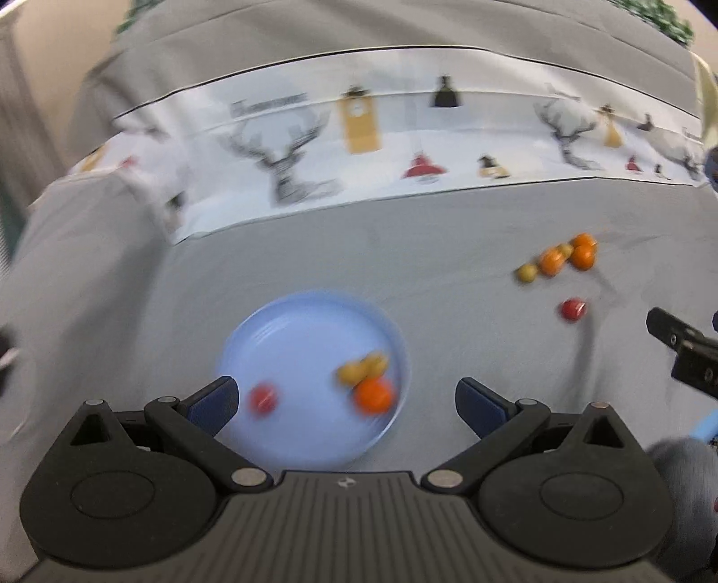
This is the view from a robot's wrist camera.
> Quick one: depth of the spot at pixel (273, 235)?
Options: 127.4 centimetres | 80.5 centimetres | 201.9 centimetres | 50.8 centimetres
50.8 centimetres
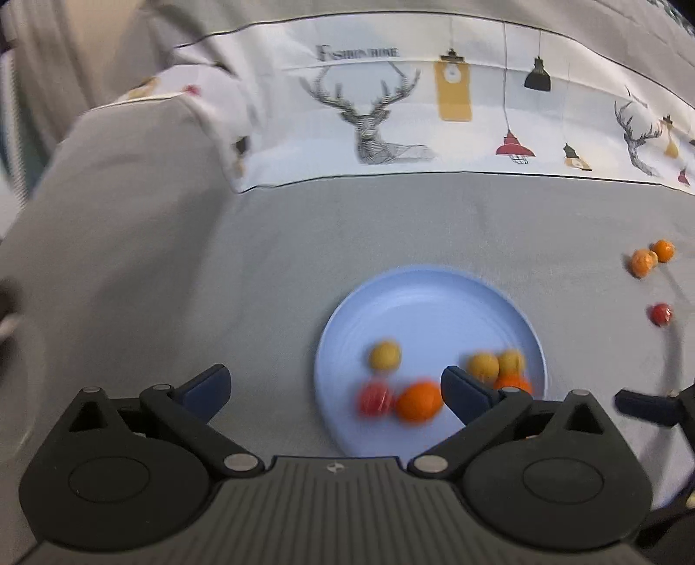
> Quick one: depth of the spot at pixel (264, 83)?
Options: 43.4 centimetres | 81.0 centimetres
43.4 centimetres
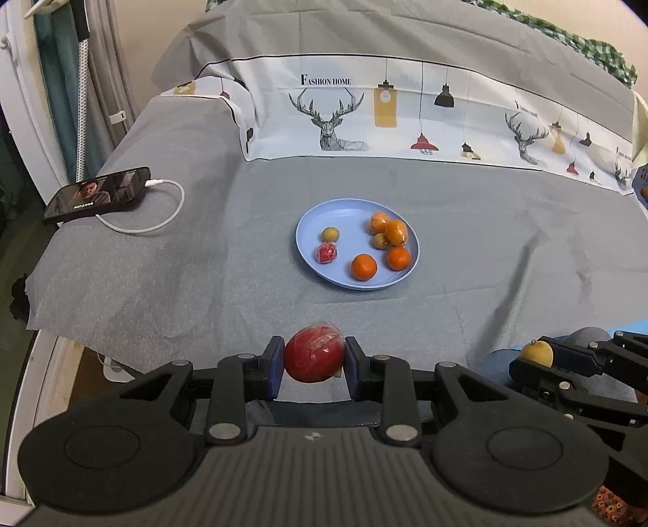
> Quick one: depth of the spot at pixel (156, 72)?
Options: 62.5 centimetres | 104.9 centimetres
62.5 centimetres
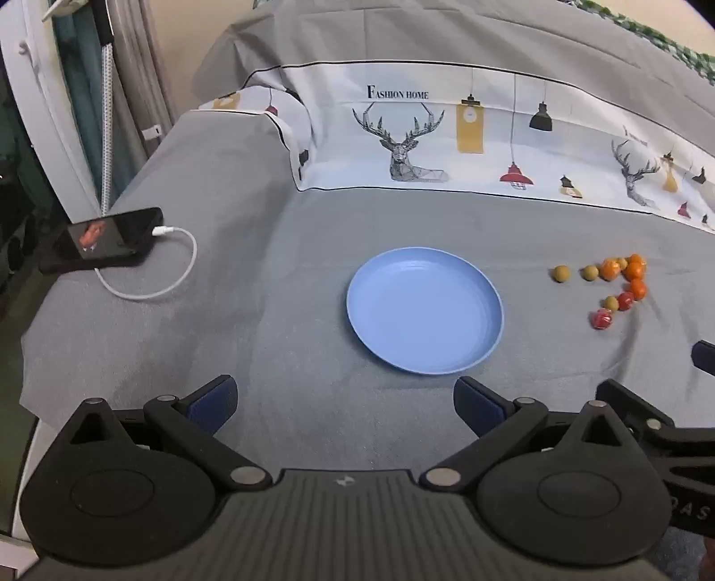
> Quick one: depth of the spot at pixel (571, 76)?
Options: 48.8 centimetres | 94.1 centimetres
48.8 centimetres
